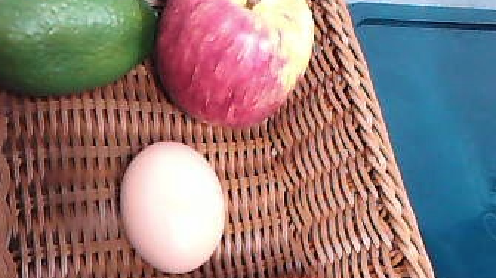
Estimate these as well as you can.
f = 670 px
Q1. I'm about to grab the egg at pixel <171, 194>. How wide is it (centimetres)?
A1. I'd put it at 4.3 cm.

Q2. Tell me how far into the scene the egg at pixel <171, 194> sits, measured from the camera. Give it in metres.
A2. It's roughly 0.278 m from the lens.

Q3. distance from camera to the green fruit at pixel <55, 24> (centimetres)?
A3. Estimated at 27.2 cm.

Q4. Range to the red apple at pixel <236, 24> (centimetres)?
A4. Around 28.6 cm.

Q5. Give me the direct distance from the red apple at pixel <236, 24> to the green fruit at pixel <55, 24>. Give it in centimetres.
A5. roughly 7.3 cm

